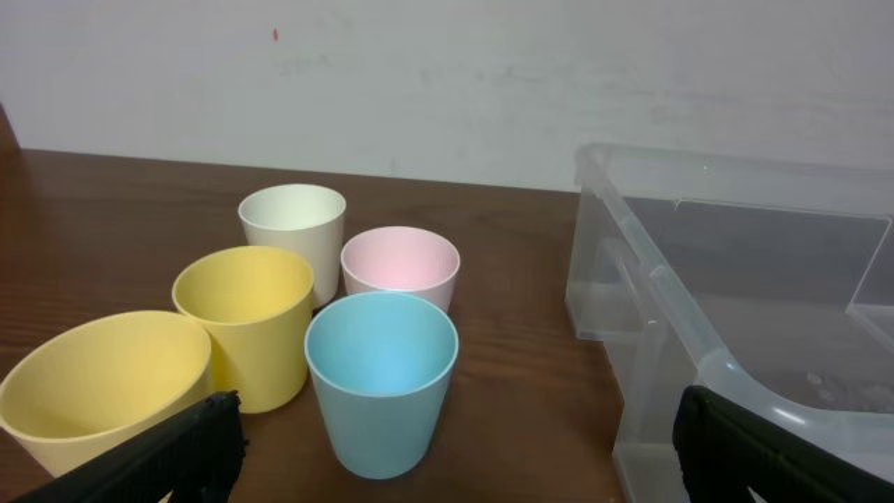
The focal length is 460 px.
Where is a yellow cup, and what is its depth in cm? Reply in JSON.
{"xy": [243, 287], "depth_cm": 31.3}
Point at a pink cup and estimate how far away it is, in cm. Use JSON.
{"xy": [398, 259], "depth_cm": 36.8}
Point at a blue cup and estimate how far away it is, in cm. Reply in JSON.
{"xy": [383, 340], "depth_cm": 27.8}
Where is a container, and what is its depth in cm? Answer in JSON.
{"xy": [731, 291], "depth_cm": 41.8}
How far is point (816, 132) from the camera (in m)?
0.560
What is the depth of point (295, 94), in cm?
54.9
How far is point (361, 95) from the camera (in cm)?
54.8
